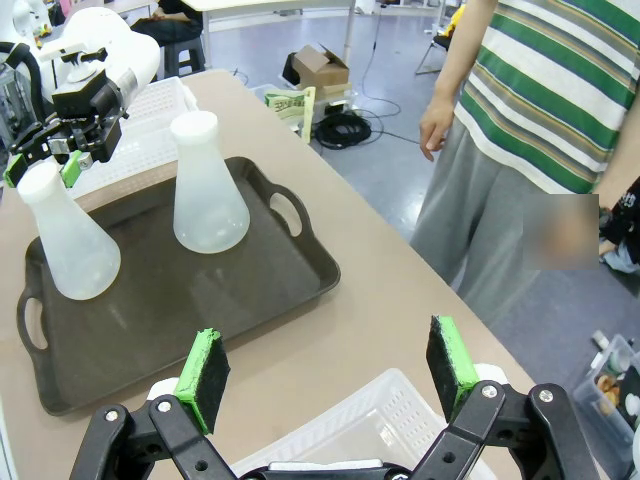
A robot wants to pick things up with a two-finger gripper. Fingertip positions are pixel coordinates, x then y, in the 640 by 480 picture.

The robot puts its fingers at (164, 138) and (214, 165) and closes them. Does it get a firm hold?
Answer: No

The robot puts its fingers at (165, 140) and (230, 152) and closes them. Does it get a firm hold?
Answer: Yes

